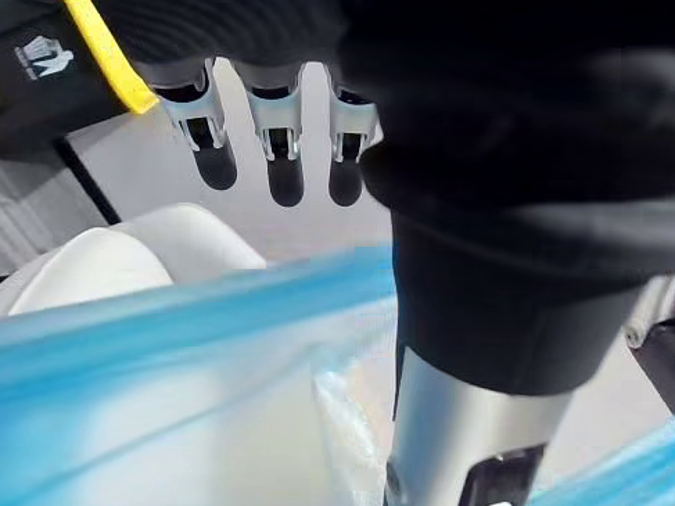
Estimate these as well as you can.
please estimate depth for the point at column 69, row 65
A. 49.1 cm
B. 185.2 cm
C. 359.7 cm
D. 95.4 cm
D. 95.4 cm
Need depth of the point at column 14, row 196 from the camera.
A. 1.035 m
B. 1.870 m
A. 1.035 m
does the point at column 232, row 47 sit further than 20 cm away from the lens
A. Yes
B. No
B. No
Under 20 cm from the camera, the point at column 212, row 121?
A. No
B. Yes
B. Yes
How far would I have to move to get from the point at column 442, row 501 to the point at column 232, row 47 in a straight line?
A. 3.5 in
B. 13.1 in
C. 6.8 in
A. 3.5 in
